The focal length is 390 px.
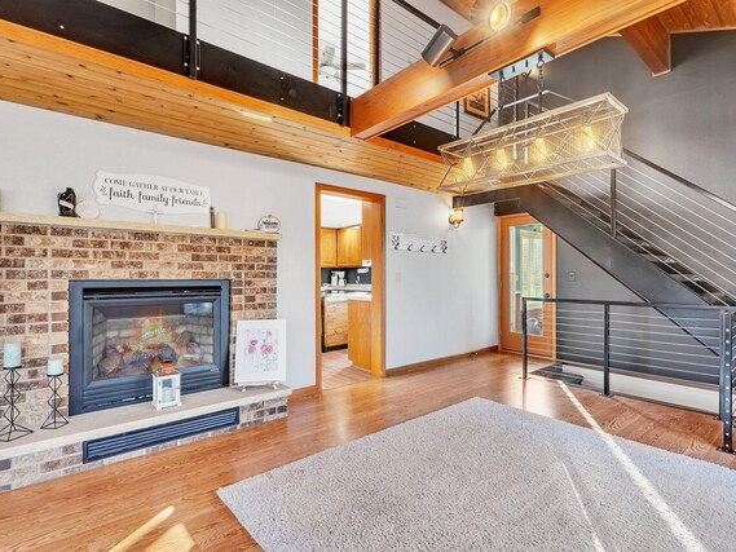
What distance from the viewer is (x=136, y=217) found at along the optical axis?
309 cm

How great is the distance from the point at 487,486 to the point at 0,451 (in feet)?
9.17

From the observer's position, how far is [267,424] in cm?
329

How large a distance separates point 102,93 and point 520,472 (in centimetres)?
357

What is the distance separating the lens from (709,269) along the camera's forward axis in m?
4.35

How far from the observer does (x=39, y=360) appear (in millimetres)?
2639

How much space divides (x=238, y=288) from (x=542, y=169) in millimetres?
2770

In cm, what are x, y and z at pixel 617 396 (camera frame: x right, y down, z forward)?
(253, 122, 403)

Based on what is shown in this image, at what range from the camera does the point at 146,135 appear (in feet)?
10.3

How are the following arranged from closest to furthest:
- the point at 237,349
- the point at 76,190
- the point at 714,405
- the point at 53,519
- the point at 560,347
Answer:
the point at 53,519, the point at 76,190, the point at 237,349, the point at 714,405, the point at 560,347

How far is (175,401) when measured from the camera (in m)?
2.95

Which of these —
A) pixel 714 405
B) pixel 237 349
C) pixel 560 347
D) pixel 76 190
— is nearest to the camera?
pixel 76 190

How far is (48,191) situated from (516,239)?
19.0ft

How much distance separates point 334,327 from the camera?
6.53 metres

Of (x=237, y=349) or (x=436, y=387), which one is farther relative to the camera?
(x=436, y=387)

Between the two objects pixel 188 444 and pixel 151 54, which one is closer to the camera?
pixel 151 54

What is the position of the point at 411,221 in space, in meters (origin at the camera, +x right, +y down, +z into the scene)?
(0.58, -0.71, 5.19)

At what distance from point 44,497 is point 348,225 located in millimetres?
6041

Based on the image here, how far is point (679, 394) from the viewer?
438cm

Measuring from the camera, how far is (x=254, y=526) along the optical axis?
6.41 feet

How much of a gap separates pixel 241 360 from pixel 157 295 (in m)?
0.87

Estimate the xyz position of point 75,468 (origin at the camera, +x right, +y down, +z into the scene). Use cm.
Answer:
(-186, 123, 250)

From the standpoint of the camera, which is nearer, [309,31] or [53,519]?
[53,519]
